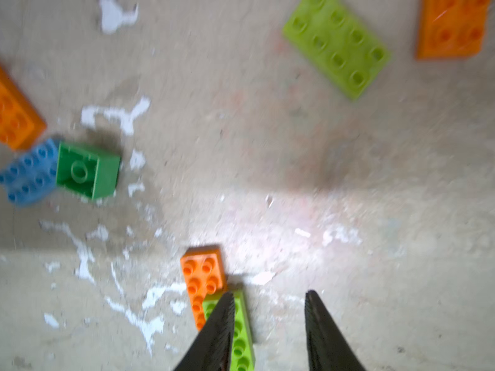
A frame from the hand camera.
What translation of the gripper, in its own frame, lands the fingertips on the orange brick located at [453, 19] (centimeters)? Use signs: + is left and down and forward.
[-10.6, -11.4, +8.5]

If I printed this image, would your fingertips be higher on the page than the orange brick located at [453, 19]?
no

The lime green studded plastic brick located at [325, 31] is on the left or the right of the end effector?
right

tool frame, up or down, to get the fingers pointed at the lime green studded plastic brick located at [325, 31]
up

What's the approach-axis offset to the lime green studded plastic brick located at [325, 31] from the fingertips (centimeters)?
9.3

